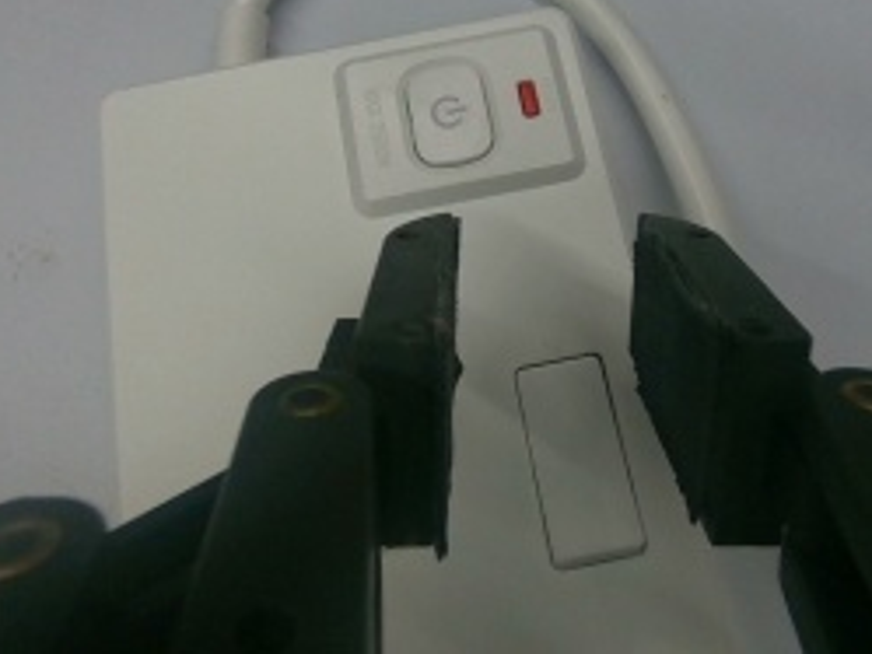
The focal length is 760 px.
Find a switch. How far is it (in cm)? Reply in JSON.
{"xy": [446, 103], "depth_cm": 12.7}
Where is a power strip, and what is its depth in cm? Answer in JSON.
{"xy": [281, 155], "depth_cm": 12.8}
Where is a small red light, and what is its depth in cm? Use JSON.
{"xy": [523, 85], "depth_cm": 12.8}
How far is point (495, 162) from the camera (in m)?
0.124
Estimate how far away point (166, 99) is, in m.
0.132
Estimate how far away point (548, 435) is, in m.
0.113
